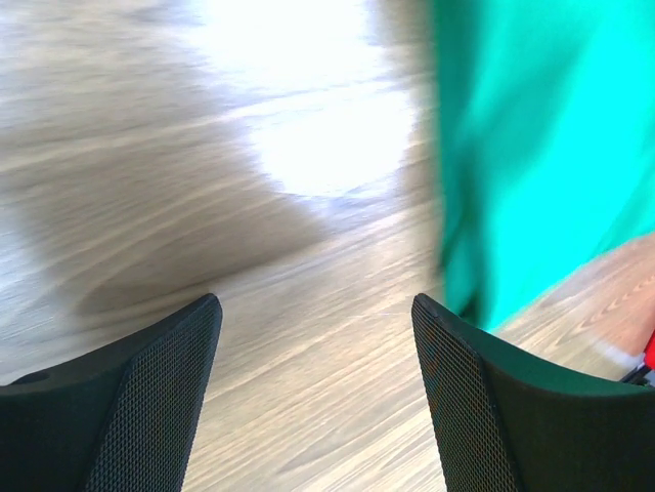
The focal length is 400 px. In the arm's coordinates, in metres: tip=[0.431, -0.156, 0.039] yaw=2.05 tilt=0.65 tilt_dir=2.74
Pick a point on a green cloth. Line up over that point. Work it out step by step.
Green cloth: at (547, 82)
Where the gripper would land: (289, 276)
Gap right in the picture ≈ 0.138 m
Gap up in the picture ≈ 0.069 m
Picture right, in the arm's axes = (cos(yaw), sin(yaw)) = (cos(2.05), sin(2.05)) = (-0.461, 0.887)
Picture up, in the arm's axes = (-sin(yaw), cos(yaw)) = (-0.887, -0.461)
Move = gap right · picture right + gap up · picture up = 0.138 · (-0.461, 0.887) + 0.069 · (-0.887, -0.461) = (-0.125, 0.091) m
Target = tip + move = (0.431, -0.156) + (-0.125, 0.091) = (0.306, -0.065) m
Distance to move = √((-0.125)² + 0.091²) = 0.155 m
Lined up to begin with (within 0.02 m)? 0.155 ≥ 0.02, so no
